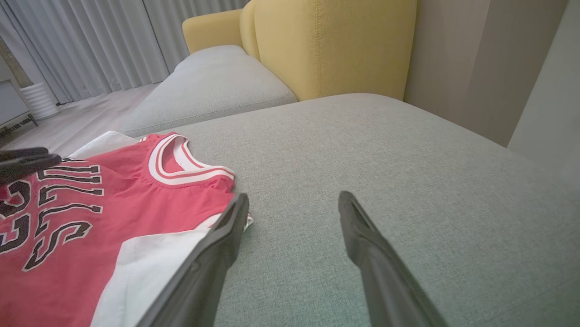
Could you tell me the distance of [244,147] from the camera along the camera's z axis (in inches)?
12.75

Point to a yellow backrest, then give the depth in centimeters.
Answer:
(326, 45), 57.1 centimeters

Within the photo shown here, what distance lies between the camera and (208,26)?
7.959ft

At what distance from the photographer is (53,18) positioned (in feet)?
8.540

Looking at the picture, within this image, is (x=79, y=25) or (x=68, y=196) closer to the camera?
(x=68, y=196)

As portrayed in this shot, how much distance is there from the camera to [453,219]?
19.9 centimetres

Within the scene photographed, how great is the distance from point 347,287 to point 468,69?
24.25 inches

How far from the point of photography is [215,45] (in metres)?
2.535

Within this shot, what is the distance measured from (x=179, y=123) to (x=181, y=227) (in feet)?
1.768

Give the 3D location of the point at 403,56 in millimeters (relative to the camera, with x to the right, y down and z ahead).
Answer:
(321, -358, 627)

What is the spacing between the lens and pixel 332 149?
0.972 ft

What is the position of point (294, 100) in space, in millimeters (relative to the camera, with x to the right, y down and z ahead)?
(13, -264, 728)

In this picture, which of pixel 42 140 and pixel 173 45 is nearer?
pixel 42 140

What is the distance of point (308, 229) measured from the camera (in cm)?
20.5

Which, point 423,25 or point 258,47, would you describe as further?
point 258,47

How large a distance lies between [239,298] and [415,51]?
0.762 meters

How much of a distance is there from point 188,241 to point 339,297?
0.125m

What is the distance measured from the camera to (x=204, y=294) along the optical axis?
0.066 meters

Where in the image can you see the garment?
(90, 205)
